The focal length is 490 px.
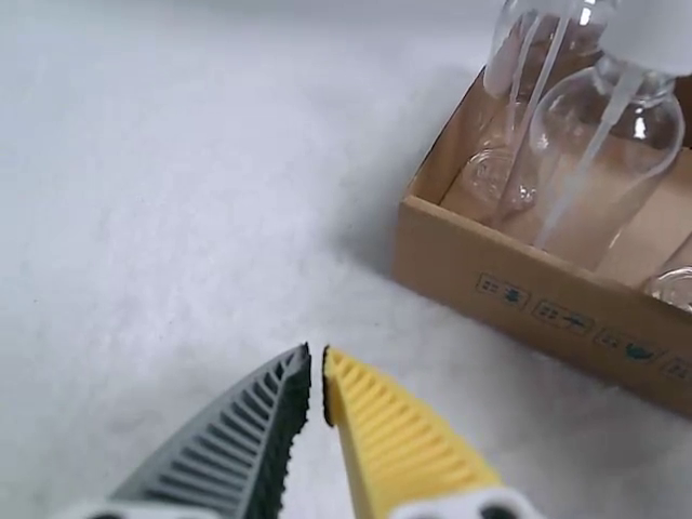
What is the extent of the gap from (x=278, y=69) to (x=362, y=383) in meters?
0.297

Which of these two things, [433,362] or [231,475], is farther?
[433,362]

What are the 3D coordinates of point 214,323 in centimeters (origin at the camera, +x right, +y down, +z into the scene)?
(-6.9, 3.3, 25.2)

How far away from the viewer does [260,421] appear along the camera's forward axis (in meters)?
0.104

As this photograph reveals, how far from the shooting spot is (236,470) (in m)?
0.089

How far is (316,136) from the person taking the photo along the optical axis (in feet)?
1.057

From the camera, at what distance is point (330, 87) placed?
0.347 metres

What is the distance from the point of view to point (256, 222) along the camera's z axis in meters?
0.286

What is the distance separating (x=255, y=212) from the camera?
0.951ft

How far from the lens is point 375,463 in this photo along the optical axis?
0.096m

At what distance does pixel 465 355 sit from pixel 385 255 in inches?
2.71

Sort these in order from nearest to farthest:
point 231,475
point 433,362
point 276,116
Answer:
point 231,475 < point 433,362 < point 276,116

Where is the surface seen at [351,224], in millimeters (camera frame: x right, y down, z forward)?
(2, -21, 284)

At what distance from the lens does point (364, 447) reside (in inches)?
3.97

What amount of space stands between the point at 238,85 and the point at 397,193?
0.489 feet

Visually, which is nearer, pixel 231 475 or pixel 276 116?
pixel 231 475

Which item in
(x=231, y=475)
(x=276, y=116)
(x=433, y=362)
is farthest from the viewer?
(x=276, y=116)

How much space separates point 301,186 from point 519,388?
0.168 m

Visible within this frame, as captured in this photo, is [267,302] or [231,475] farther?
[267,302]

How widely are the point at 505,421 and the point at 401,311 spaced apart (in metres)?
0.071

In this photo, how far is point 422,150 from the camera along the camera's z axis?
0.311 meters

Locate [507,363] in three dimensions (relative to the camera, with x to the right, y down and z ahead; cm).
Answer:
(7.7, 5.0, 23.8)

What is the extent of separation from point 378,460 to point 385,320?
0.508 feet
